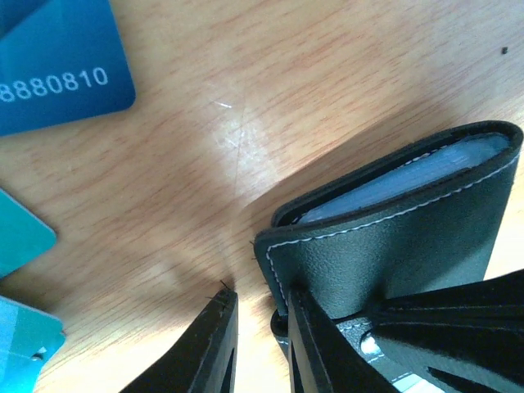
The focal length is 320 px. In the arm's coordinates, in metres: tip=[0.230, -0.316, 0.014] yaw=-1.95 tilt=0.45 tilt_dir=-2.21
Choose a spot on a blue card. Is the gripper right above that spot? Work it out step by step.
Blue card: at (64, 69)
Where the gripper would land: (254, 294)
Offset right in the image: about -0.032 m
Offset up in the image: about 0.070 m
Image right, in the arm's axes = (cos(yaw), sin(yaw)) = (cos(-1.95), sin(-1.95)) = (-0.370, -0.929)
Image up, in the arm's axes = (-sin(yaw), cos(yaw)) = (0.929, -0.370)
Move = offset right * image right + offset up * image up = -0.032 * (-0.370, -0.929) + 0.070 * (0.929, -0.370) = (0.077, 0.004) m
Goal = tip + move = (0.230, -0.316) + (0.077, 0.004) = (0.307, -0.312) m
Distance to move = sqrt(0.077^2 + 0.004^2) = 0.077 m
Lined up (within 0.02 m)? 0.077 >= 0.02, so no
